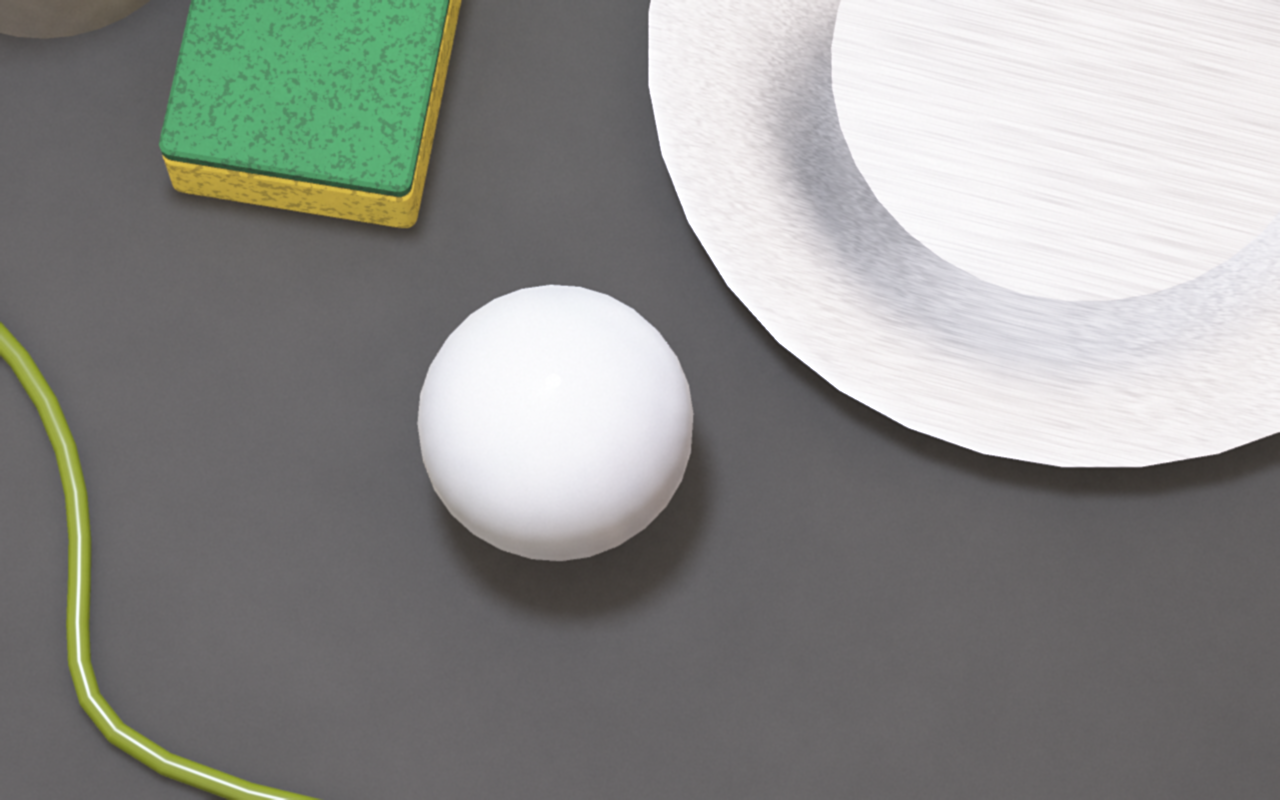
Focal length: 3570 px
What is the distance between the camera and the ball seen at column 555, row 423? 831 millimetres
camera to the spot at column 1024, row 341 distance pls 897 millimetres
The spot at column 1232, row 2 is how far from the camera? 931 millimetres
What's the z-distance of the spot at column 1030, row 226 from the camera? 912 millimetres
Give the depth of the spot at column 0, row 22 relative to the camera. 924 millimetres
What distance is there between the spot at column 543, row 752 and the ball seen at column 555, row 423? 92 millimetres
